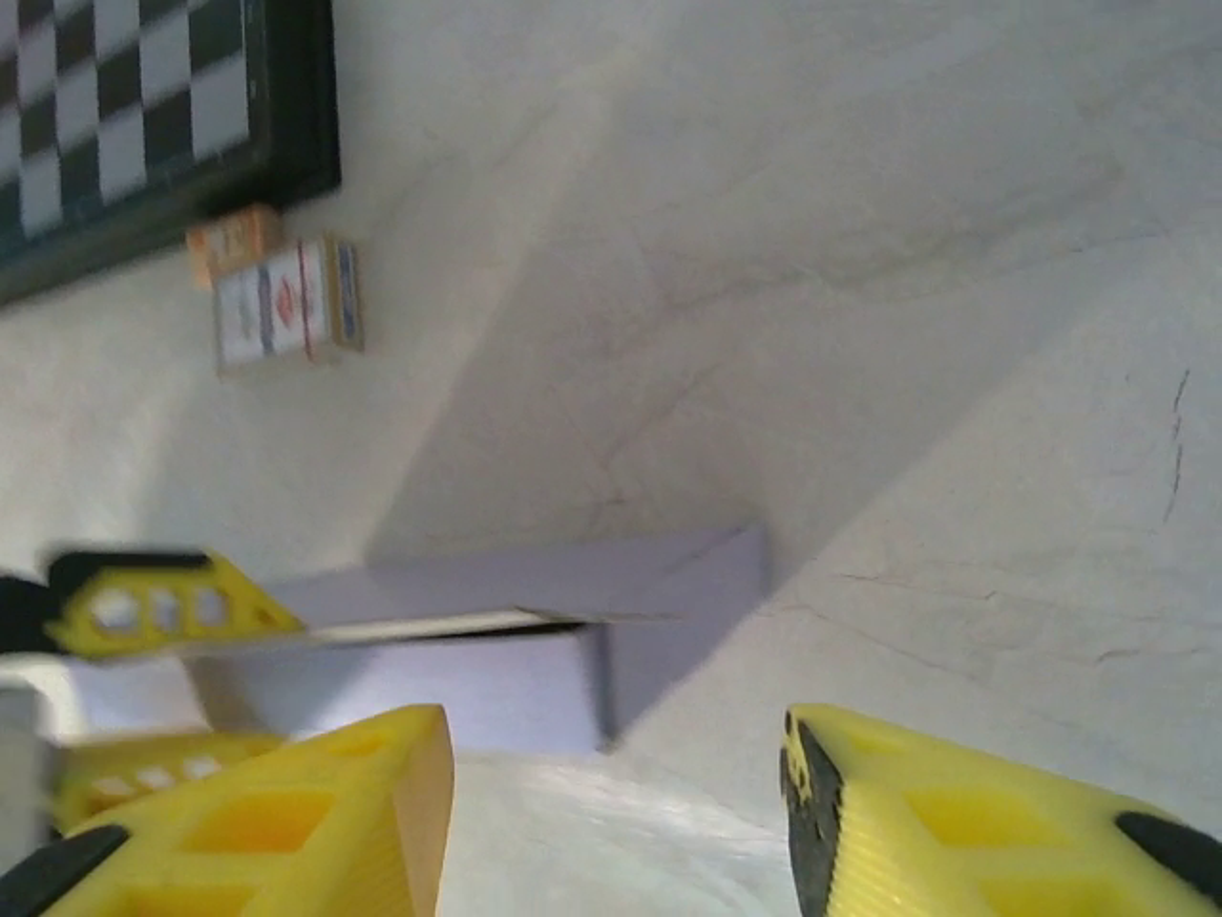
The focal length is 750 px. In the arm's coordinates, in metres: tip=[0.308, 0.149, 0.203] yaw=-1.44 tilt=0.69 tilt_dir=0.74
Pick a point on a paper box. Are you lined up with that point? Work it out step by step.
Paper box: at (600, 625)
Going straight down, the gripper lands at: (843, 603)
Gap right in the picture: about -0.031 m
Gap up in the picture: about 0.006 m (measured parallel to the ground, though from here the point appears below the landing spot)
Picture right, in the arm's axes = (cos(yaw), sin(yaw)) = (cos(-1.44), sin(-1.44)) = (0.130, -0.991)
Picture up, in the arm's axes = (-sin(yaw), cos(yaw)) = (0.991, 0.130)
Move = gap right * picture right + gap up * picture up = -0.031 * (0.130, -0.991) + 0.006 * (0.991, 0.130) = (0.002, 0.032) m
Goal = tip + move = (0.308, 0.149) + (0.002, 0.032) = (0.310, 0.181) m
Distance to move = sqrt(0.002^2 + 0.032^2) = 0.032 m
Lined up (within 0.02 m)? 0.032 >= 0.02, so no
